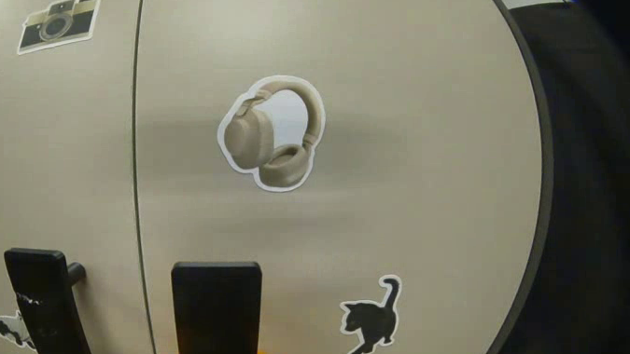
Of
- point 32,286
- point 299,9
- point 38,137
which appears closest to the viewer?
point 32,286

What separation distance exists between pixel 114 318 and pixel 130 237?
0.052 m

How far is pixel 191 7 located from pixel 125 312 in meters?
0.172

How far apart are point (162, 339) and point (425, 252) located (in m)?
0.145

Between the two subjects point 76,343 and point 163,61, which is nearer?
point 76,343

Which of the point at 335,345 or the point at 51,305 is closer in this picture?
the point at 51,305

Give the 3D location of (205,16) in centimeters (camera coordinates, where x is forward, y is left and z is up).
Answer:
(11.5, 4.2, 8.7)

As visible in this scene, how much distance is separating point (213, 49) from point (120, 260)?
0.116 m

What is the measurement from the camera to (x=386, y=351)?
149 millimetres

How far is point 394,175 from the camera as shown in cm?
14.1

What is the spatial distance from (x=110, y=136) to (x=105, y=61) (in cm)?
4.3

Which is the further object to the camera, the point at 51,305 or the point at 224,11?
the point at 224,11

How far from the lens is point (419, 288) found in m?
0.150

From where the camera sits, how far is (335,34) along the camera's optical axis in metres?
0.132

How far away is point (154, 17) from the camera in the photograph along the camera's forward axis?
10.8cm

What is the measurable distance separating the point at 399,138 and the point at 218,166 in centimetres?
8.5

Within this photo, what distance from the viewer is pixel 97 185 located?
10.3cm

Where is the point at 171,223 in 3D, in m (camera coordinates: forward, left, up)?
(0.114, 0.060, -0.022)

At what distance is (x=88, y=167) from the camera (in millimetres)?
102

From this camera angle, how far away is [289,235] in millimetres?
128

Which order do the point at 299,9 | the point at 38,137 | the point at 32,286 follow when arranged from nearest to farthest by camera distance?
the point at 32,286
the point at 38,137
the point at 299,9

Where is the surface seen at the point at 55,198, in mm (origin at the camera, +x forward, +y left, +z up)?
(96, 114, -7)

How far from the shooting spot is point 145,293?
0.111 m
